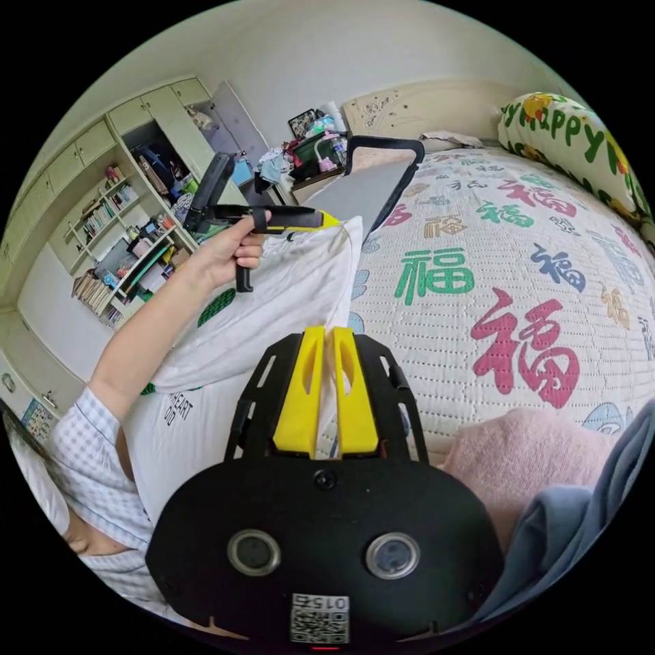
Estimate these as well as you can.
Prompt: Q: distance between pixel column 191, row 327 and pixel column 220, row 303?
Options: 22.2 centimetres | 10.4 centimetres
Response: 10.4 centimetres

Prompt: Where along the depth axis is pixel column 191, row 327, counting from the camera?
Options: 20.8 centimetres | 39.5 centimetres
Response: 39.5 centimetres

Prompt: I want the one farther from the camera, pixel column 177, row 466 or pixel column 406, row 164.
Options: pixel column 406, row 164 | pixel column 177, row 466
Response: pixel column 406, row 164

